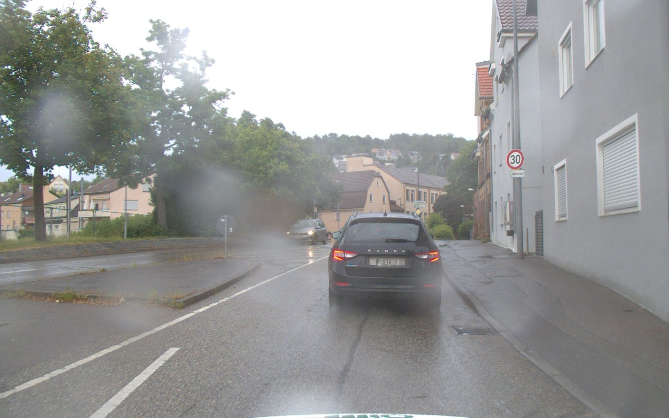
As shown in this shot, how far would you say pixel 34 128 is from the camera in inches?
701

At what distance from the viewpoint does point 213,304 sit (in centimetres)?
872

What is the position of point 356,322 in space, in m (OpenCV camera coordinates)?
(0.23, 1.50, 7.58)

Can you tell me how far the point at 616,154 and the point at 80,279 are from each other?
996cm

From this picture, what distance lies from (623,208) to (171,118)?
2341 cm

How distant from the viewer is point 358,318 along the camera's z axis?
25.5ft

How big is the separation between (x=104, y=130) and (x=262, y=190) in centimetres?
1558

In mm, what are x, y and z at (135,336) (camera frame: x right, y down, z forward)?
(-2363, 1438, 6490)

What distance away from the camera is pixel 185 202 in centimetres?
2919

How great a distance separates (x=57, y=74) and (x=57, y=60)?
0.67m

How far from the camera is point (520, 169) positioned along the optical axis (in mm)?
20239

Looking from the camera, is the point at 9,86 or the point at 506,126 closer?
the point at 9,86

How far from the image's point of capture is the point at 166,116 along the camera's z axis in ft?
90.5

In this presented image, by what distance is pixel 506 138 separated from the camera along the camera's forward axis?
23.2 metres

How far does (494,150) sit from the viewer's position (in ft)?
93.8

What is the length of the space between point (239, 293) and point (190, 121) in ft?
64.1

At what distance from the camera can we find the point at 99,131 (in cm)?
1890

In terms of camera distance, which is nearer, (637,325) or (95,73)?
(637,325)

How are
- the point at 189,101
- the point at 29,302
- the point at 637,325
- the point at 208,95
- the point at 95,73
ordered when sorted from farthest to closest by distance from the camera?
the point at 208,95
the point at 189,101
the point at 95,73
the point at 29,302
the point at 637,325

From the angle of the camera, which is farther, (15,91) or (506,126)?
(506,126)

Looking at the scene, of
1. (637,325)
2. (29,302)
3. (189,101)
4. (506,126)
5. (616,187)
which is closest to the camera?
(637,325)

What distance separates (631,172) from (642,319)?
8.41 feet

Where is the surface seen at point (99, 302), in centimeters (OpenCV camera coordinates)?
(-376, 144, 879)
